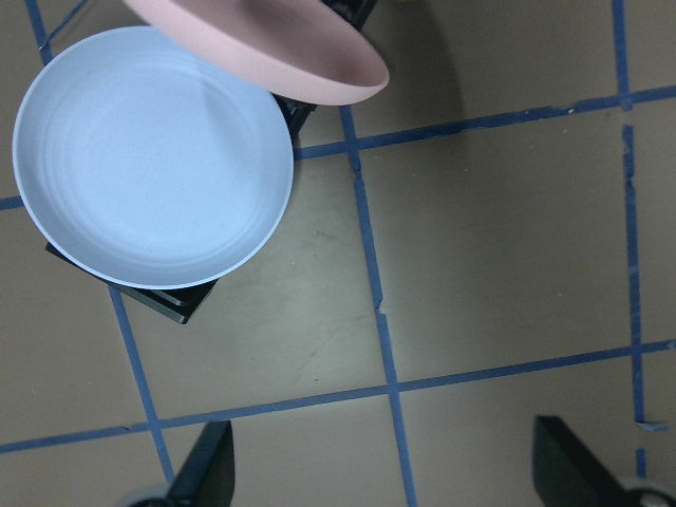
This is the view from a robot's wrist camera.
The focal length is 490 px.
**Is the gripper more to the left than the plate @ (153, 157) is? (Y/N)**
N

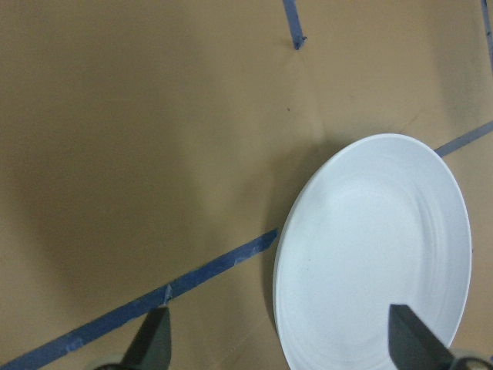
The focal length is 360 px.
**Is the gripper more to the left than the plate @ (375, 237) is? (Y/N)**
Y

